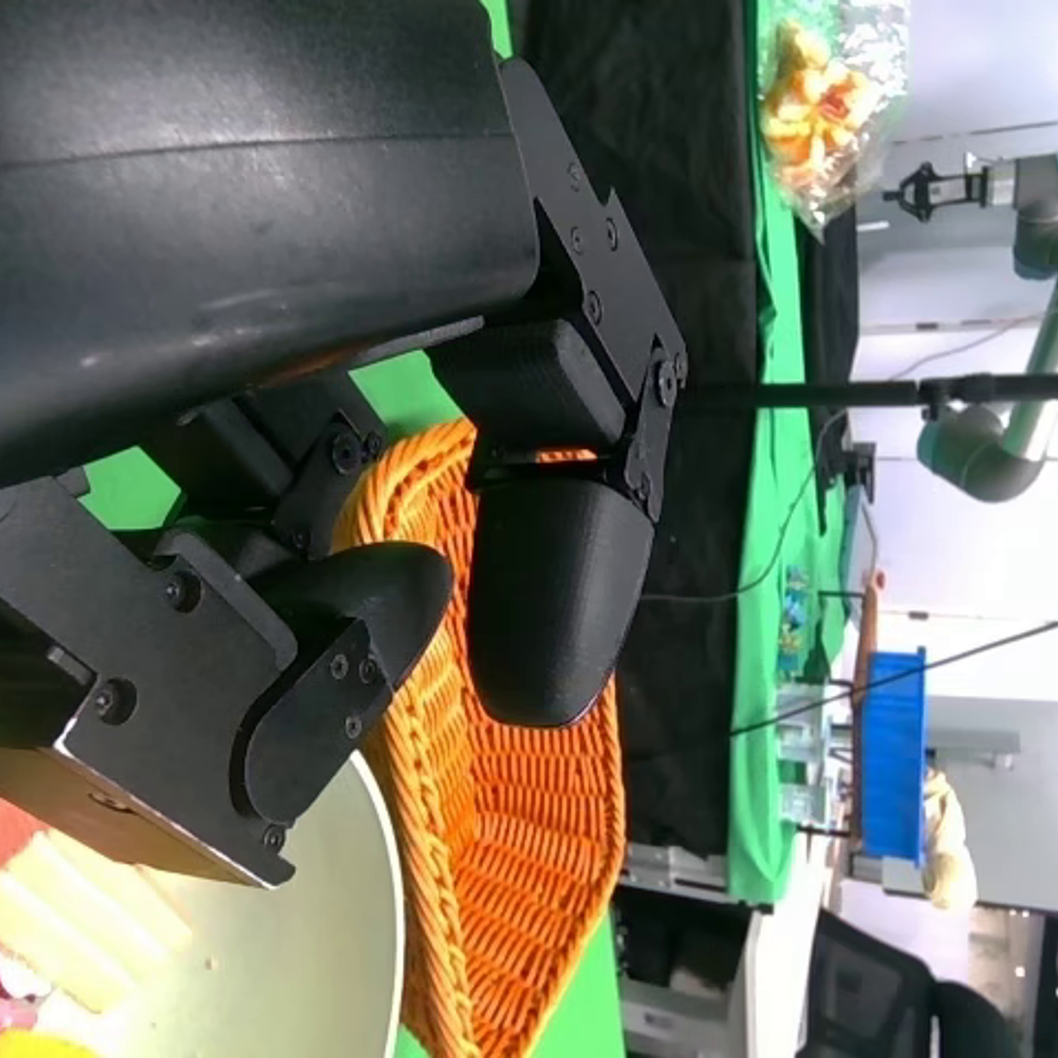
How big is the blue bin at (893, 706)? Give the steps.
True size ≈ 26.0 cm
Edges: (892, 653), (892, 856)
Size in the image = 856 - 653 = 203 px
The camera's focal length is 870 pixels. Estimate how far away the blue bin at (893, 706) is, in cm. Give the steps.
Depth = focal length * true size / size in the image = 870 * 26.0 / 203 = 111.4 cm
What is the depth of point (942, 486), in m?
2.01
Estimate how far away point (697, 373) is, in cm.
88.6
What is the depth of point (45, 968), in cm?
23.2
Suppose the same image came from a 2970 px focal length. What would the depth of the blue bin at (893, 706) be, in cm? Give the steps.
Depth = focal length * true size / size in the image = 2970 * 26.0 / 203 = 380.4 cm
